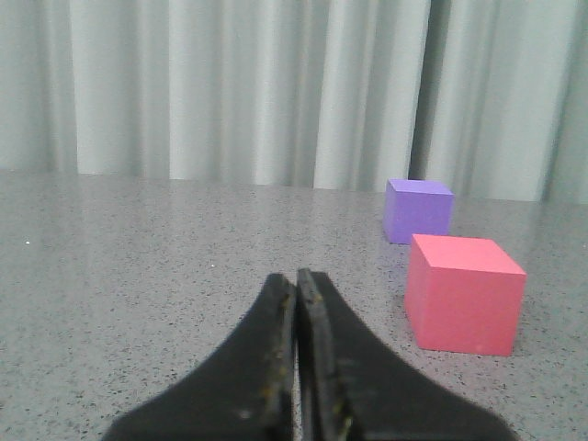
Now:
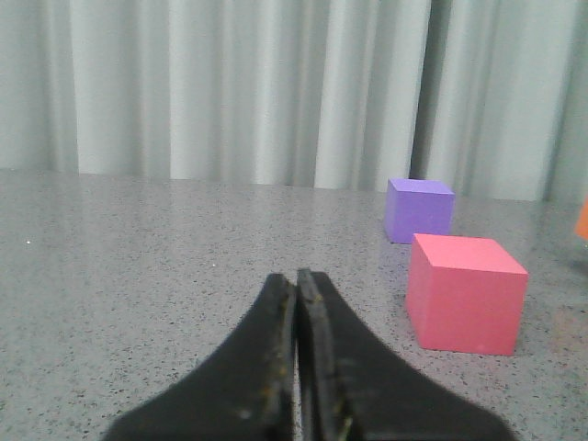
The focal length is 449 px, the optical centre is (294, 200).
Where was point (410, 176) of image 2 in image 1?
[409, 177]
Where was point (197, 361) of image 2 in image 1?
[196, 362]
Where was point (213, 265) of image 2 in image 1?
[212, 266]
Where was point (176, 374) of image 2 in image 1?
[175, 375]
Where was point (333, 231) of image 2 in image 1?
[332, 232]
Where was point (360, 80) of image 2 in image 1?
[359, 80]
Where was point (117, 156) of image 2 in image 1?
[116, 157]
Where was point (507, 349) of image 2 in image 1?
[505, 349]
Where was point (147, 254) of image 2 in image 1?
[146, 254]
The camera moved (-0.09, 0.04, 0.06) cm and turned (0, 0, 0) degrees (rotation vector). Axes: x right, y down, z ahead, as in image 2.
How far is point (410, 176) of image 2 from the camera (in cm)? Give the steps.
In image 1: (409, 177)
Lens distortion: small
With the camera's turn undone = (409, 177) rotated by (0, 0, 0) degrees = (409, 177)
Parallax in x = 409 - 410 = -1 px, too small to triangulate
Estimated depth ~ 74.3 cm
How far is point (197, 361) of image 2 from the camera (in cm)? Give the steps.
In image 1: (196, 362)
Lens distortion: small
With the camera's turn undone = (196, 362) rotated by (0, 0, 0) degrees = (196, 362)
Parallax in x = 196 - 197 = -1 px, too small to triangulate
Estimated depth ~ 27.4 cm
